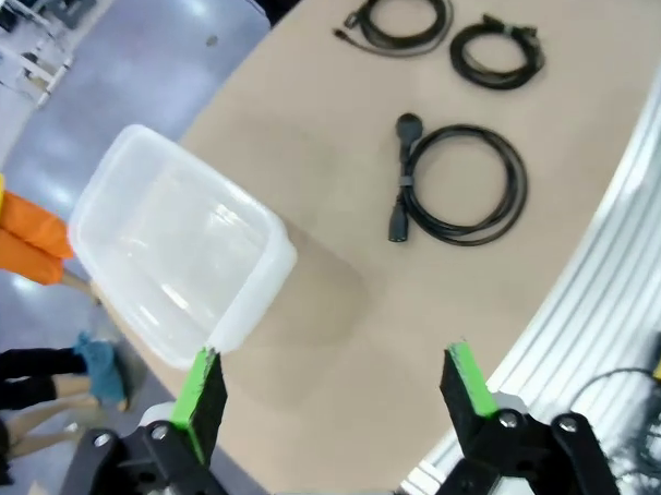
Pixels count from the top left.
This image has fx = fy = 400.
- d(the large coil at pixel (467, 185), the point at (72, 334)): 2.096 meters
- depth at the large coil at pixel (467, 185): 0.478 meters
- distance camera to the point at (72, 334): 1.774 meters
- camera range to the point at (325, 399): 0.470 meters
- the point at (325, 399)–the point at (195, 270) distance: 0.259 meters
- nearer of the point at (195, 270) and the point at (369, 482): the point at (369, 482)
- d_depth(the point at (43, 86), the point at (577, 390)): 1.863 meters
